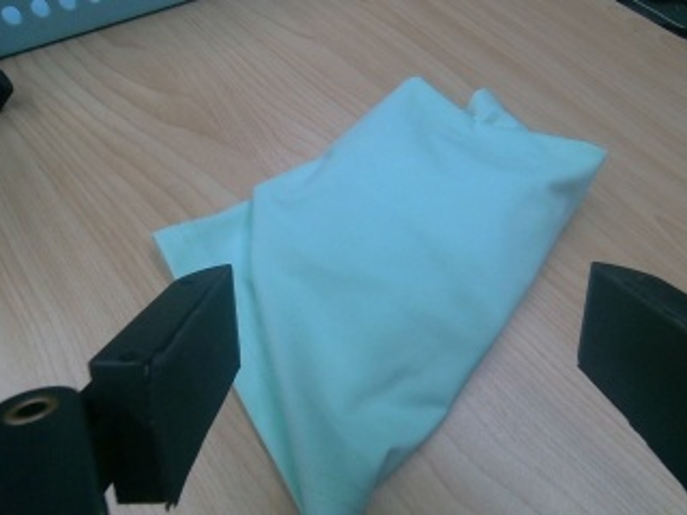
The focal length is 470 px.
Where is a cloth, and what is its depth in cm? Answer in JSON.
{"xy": [385, 245], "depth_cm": 20.0}
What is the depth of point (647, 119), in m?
0.302
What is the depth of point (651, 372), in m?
0.076
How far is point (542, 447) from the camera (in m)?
0.182
